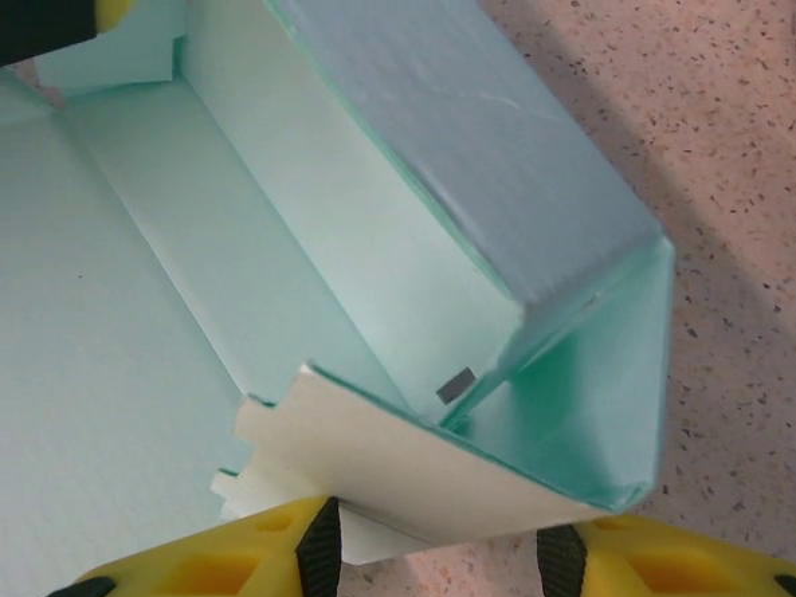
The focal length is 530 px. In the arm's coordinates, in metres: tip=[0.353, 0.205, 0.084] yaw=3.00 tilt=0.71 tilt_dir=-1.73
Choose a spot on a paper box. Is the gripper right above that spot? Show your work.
Paper box: pixel (243, 231)
Where the gripper would land: (439, 522)
Gap right in the image ≈ -0.063 m
Gap up in the image ≈ 0.086 m
Image right, in the arm's axes = (cos(yaw), sin(yaw)) = (cos(3.00), sin(3.00)) = (-0.990, 0.141)
Image up, in the arm's axes = (-sin(yaw), cos(yaw)) = (-0.141, -0.990)
Move = gap right * image right + gap up * image up = -0.063 * (-0.990, 0.141) + 0.086 * (-0.141, -0.990) = (0.050, -0.094) m
Goal = tip + move = (0.353, 0.205) + (0.050, -0.094) = (0.403, 0.111) m
Distance to move = sqrt(0.050^2 + (-0.094)^2) = 0.106 m
Lined up (within 0.02 m)? 0.106 >= 0.02, so no
